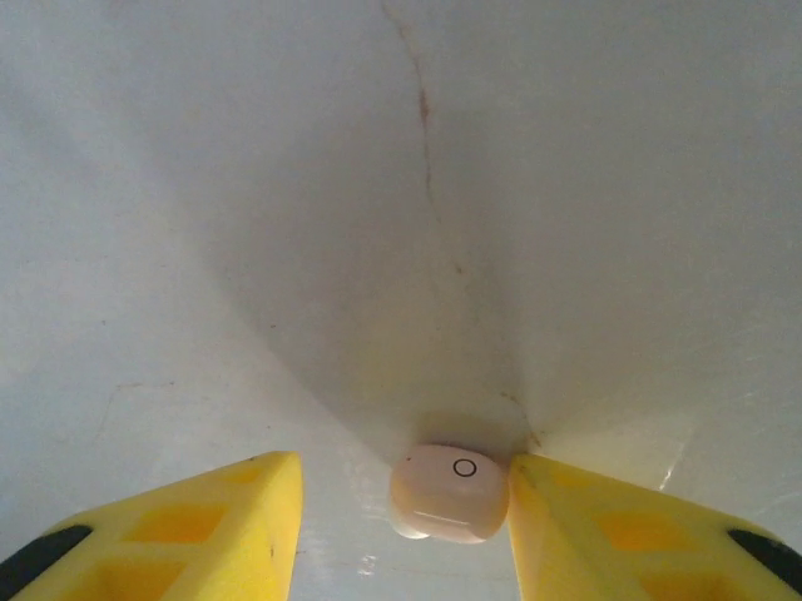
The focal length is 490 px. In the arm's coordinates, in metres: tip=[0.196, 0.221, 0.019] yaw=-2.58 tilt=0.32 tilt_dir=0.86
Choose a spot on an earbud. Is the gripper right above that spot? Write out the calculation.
Earbud: at (449, 495)
Where the gripper would land: (405, 476)
Gap right in the picture ≈ 0.009 m
Gap up in the picture ≈ 0.005 m (measured parallel to the ground, though from here the point appears below the landing spot)
Picture right, in the arm's axes = (cos(yaw), sin(yaw)) = (cos(-2.58), sin(-2.58)) = (-0.846, -0.533)
Picture up, in the arm's axes = (-sin(yaw), cos(yaw)) = (0.533, -0.846)
Move = gap right · picture right + gap up · picture up = 0.009 · (-0.846, -0.533) + 0.005 · (0.533, -0.846) = (-0.005, -0.009) m
New position = tip + move = (0.196, 0.221) + (-0.005, -0.009) = (0.191, 0.212) m
Distance to move = √((-0.005)² + (-0.009)²) = 0.010 m
Lined up (within 0.02 m)? 0.010 < 0.02, so yes
